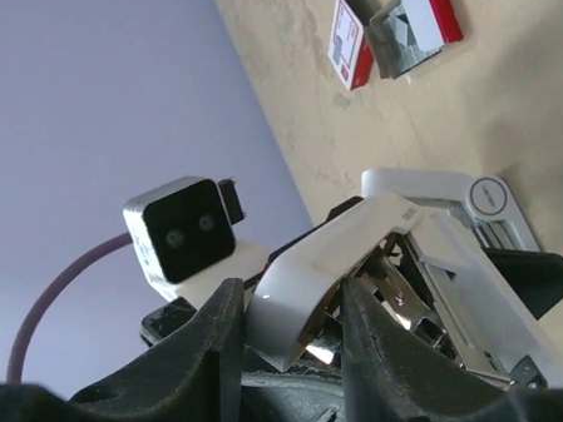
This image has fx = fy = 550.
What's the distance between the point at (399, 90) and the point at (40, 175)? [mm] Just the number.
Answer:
613
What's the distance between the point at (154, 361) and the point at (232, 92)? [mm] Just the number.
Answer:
800
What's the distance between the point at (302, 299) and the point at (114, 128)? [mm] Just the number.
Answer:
759
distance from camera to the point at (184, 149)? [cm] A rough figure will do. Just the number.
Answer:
84
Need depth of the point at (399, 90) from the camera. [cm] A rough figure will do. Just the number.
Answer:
37
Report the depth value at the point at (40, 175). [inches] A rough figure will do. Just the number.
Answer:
32
